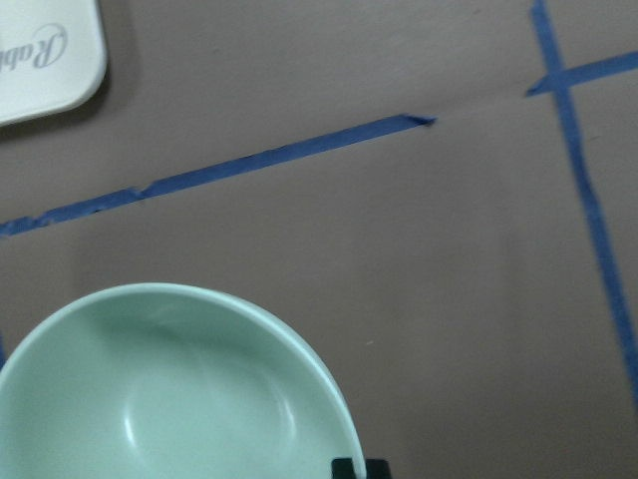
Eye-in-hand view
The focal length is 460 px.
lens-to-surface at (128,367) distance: 191 mm.
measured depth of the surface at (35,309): 309 mm.
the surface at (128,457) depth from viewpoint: 192 mm.
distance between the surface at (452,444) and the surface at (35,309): 283 mm.
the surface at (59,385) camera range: 183 mm.
